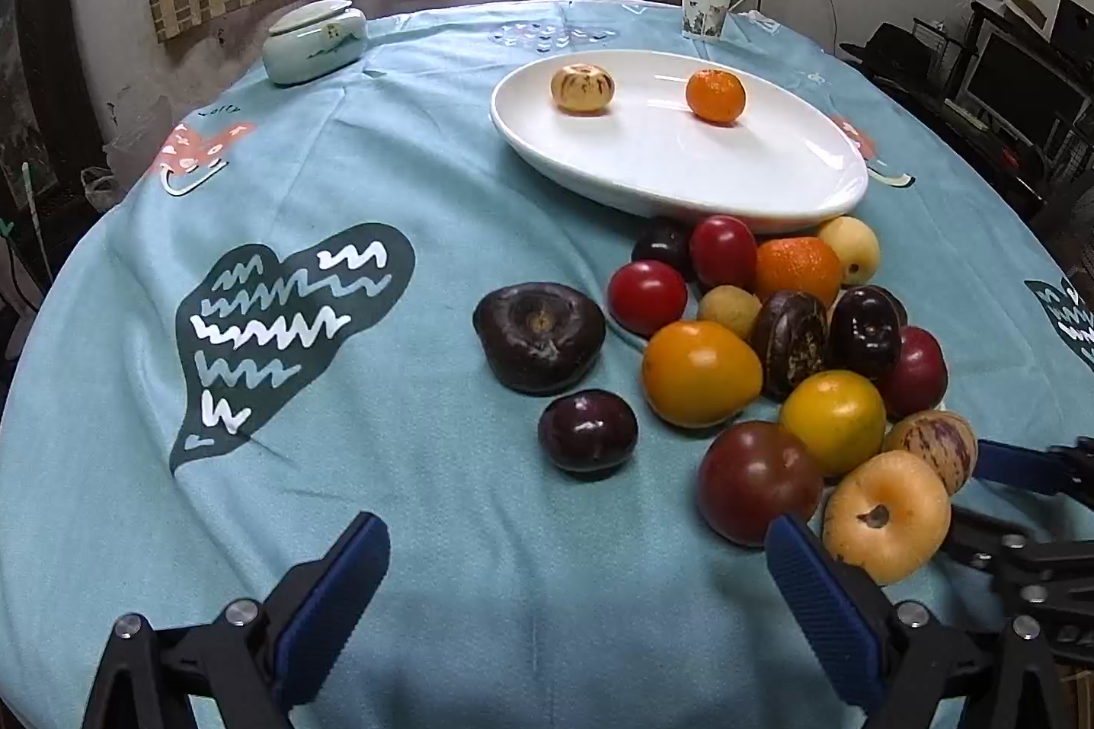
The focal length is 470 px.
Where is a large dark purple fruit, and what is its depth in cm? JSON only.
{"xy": [539, 337], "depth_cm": 16.8}
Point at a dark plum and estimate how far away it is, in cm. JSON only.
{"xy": [588, 430], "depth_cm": 14.5}
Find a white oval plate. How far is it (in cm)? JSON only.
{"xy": [767, 173], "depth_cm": 27.3}
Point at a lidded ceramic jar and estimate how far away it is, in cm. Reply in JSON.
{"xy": [315, 41], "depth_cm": 36.1}
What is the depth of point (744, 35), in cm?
53.6
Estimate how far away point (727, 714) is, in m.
0.11
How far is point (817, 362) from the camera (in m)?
0.16
